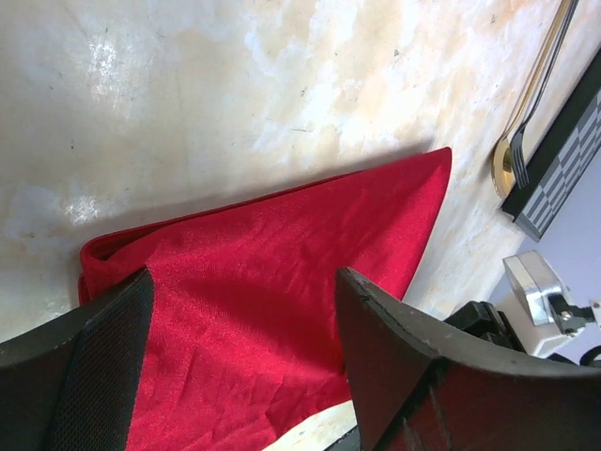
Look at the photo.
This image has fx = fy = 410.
gripper pushed 9 centimeters where it points... still short of the gold spoon near (504,159)? (Y/N) Answer: Y.
